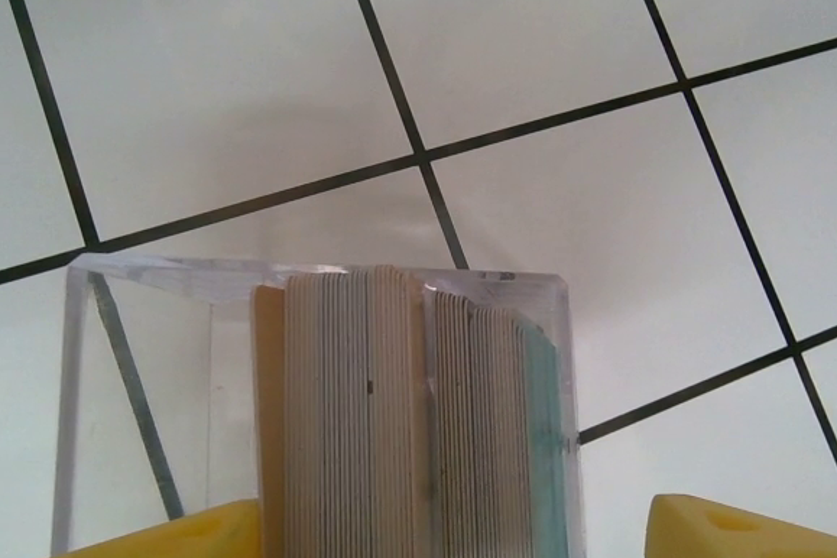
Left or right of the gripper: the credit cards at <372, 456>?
Left
